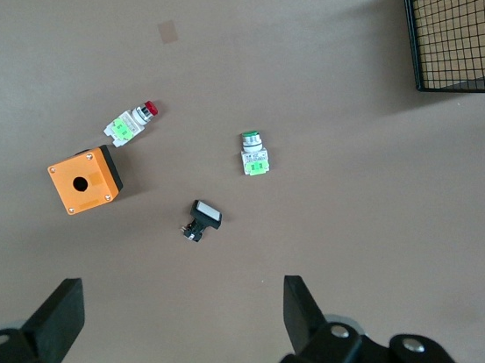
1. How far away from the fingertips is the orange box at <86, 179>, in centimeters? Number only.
35.0
